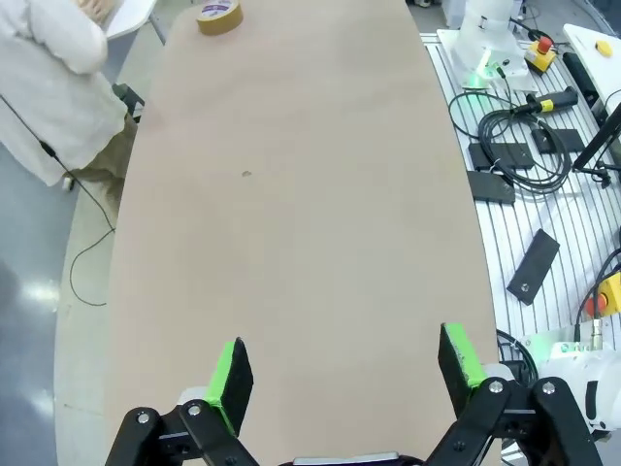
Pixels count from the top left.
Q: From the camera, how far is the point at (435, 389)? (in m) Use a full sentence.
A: Looking through the camera, the point at (435, 389) is about 0.416 m away.
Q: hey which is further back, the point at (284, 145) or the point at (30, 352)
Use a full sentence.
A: Ranking the point at (284, 145) and the point at (30, 352) by depth, the farther comes out as the point at (30, 352).
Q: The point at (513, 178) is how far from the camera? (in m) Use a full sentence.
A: The distance between the lens and the point at (513, 178) is 0.632 m.
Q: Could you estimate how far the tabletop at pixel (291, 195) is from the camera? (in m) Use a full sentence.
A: The distance from the camera to the tabletop at pixel (291, 195) is 0.538 m.
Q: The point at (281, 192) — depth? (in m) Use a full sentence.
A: From the lens, the point at (281, 192) is about 0.542 m away.
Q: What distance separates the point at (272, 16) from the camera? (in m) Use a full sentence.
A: The estimated depth of the point at (272, 16) from the camera is 0.717 m.
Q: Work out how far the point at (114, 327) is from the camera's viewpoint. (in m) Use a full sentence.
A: Measured from the camera, the point at (114, 327) is 0.495 m away.
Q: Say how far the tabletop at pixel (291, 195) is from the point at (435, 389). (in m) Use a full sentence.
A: The real-world distance between the tabletop at pixel (291, 195) and the point at (435, 389) is approximately 0.351 m.
